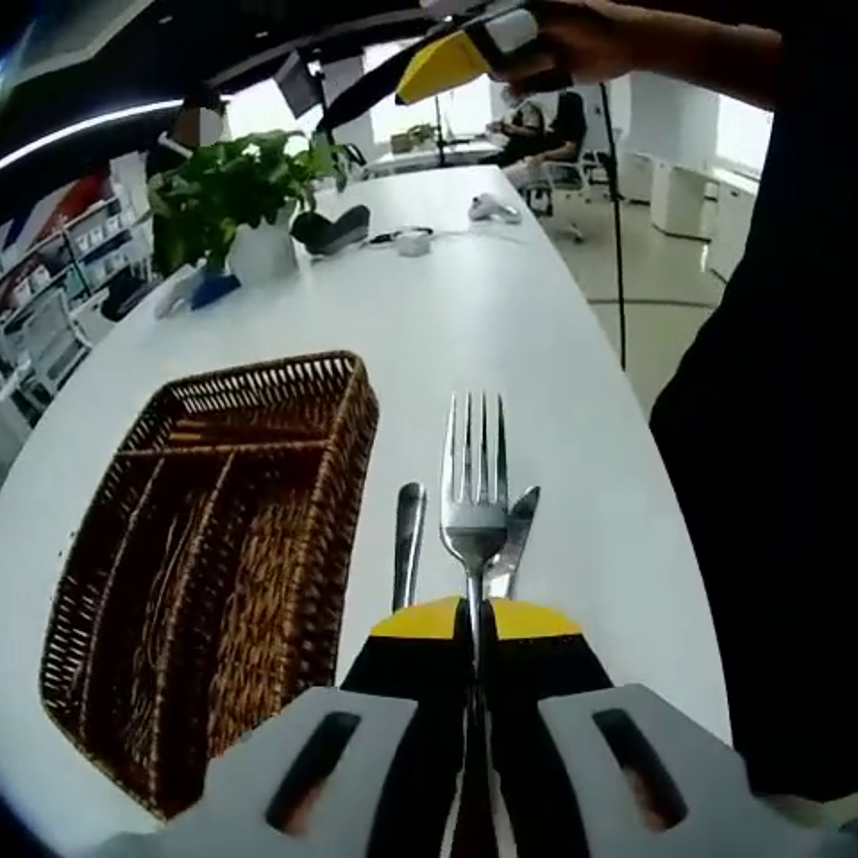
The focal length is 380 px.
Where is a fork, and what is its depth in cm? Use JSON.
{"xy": [472, 504], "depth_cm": 14.0}
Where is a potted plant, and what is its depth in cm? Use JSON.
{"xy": [222, 206], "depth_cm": 44.0}
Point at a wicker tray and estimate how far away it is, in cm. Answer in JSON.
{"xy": [199, 599], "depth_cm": 17.6}
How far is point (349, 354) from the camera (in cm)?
28.6
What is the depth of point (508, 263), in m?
0.507
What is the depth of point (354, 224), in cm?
59.9
